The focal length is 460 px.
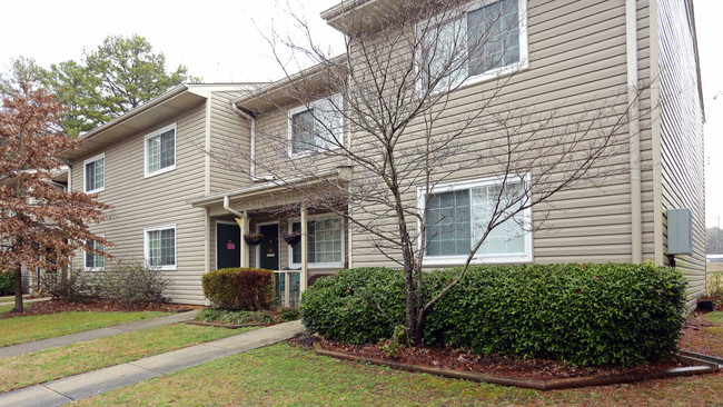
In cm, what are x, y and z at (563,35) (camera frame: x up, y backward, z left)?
(252, -695, -302)

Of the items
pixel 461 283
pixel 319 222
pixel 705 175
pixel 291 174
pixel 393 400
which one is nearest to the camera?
pixel 393 400

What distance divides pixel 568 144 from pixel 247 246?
322 inches

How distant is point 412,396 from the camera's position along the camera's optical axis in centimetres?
450

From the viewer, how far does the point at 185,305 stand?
12.8m

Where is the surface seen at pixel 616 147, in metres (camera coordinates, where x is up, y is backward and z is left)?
(0.77, -6.37, -3.50)

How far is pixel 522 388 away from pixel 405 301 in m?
1.98

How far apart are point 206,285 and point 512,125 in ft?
24.2

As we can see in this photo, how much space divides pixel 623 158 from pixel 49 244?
43.9 ft

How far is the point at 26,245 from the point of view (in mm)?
12383

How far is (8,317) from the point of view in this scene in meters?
12.3

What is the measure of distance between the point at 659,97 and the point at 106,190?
1650 centimetres

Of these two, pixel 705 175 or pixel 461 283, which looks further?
pixel 705 175

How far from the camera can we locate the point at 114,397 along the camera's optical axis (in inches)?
196

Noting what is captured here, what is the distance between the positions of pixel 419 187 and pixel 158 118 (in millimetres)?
9617

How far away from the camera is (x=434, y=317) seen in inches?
231

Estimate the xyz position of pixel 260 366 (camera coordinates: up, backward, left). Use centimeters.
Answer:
(-206, -587, 127)

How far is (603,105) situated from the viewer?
650cm

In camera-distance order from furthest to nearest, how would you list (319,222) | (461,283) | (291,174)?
(319,222), (291,174), (461,283)

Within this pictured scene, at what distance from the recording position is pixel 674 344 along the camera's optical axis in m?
4.84

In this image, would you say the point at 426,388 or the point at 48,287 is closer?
the point at 426,388

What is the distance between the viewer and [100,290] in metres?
14.2

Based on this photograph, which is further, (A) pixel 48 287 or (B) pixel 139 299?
(A) pixel 48 287
